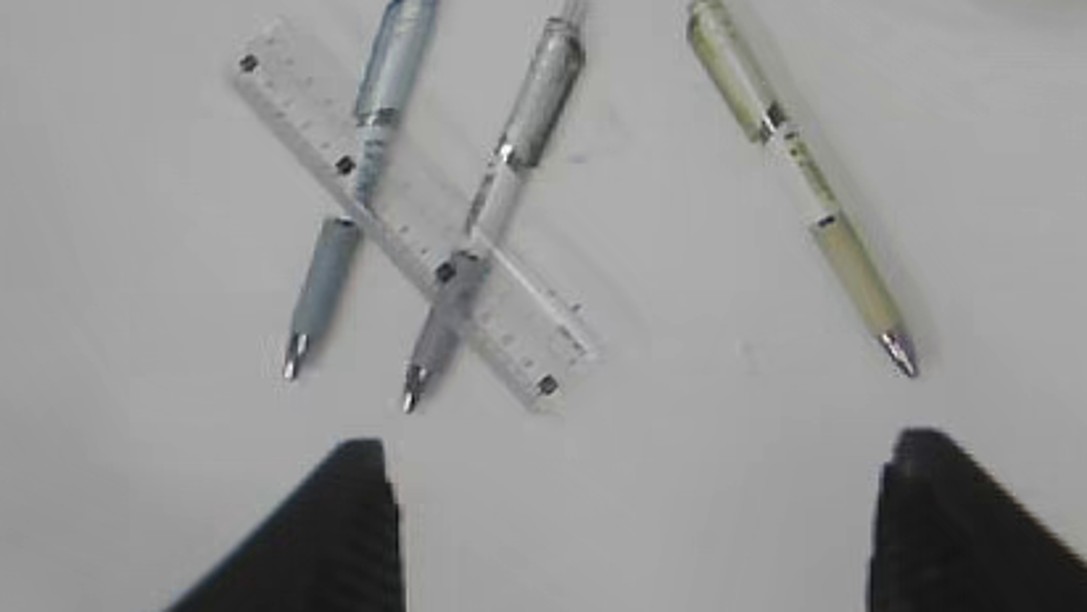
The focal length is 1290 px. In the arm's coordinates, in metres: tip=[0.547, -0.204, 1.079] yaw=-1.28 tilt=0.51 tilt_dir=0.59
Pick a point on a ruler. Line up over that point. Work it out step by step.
Ruler: pixel (521, 328)
Where the gripper would land: (758, 332)
Error right in the picture ~ -0.077 m
Error up in the picture ~ 0.000 m
Picture right, in the arm's axes = (cos(yaw), sin(yaw)) = (cos(-1.28), sin(-1.28)) = (0.287, -0.958)
Picture up, in the arm's axes = (-sin(yaw), cos(yaw)) = (0.958, 0.287)
Move = error right * picture right + error up * picture up = -0.077 * (0.287, -0.958) + 0.000 * (0.958, 0.287) = (-0.022, 0.074) m
Goal = tip + move = (0.547, -0.204) + (-0.022, 0.074) = (0.525, -0.130) m
Length of the move = sqrt((-0.022)**2 + 0.074**2) = 0.077 m
Already lined up (within 0.02 m)? 0.077 >= 0.02, so no
